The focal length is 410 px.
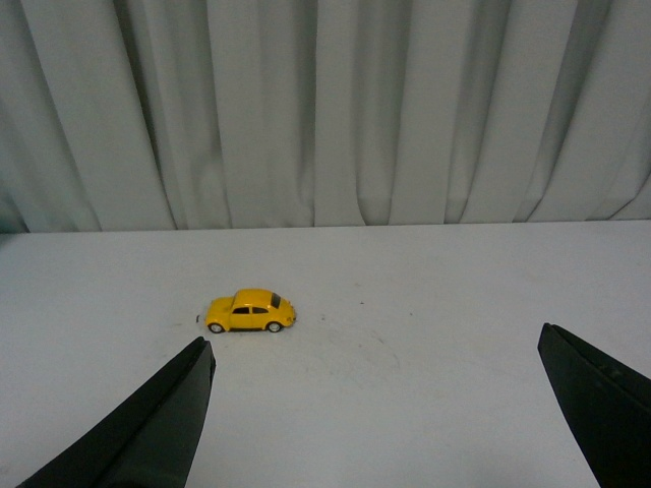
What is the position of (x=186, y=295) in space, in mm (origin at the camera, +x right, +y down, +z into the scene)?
(-191, 64, 556)

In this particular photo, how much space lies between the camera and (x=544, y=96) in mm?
562

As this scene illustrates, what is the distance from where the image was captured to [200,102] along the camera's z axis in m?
0.563

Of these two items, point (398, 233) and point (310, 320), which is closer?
point (310, 320)

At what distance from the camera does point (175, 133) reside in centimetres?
58.3

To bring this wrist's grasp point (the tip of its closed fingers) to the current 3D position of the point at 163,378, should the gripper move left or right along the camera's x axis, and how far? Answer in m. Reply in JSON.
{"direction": "left", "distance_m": 0.041}

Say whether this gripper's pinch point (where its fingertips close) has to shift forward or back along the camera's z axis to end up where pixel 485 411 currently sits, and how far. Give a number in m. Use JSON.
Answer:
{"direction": "forward", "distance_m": 0.288}

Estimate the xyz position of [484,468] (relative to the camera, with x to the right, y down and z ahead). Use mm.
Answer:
(135, 186, 340)

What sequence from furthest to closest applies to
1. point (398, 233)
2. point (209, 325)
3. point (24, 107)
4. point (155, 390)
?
point (398, 233) > point (24, 107) > point (209, 325) > point (155, 390)

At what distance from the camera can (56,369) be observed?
44.5 cm

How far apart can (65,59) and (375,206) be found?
47.6 cm

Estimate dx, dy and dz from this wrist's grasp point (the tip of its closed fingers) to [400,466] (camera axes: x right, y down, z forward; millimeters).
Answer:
(56, 163, 243)

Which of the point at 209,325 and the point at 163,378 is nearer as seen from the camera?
the point at 163,378

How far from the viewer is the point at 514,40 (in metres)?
0.520

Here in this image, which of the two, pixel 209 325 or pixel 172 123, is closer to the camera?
pixel 209 325

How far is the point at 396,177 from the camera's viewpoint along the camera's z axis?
628mm

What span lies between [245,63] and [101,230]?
383 mm

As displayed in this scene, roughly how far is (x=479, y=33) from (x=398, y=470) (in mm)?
532

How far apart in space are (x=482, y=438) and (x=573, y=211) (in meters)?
0.462

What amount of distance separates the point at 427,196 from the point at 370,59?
0.223 m

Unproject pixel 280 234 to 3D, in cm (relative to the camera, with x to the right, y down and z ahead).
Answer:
(-8.1, -2.6, 71.8)

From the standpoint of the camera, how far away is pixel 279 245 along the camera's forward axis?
0.666 m

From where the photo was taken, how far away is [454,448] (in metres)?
0.356

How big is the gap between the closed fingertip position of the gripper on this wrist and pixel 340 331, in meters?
0.393

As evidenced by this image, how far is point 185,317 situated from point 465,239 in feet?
1.496

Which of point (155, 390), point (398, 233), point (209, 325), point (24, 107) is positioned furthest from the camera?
point (398, 233)

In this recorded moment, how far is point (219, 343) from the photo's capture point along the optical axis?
47.3 cm
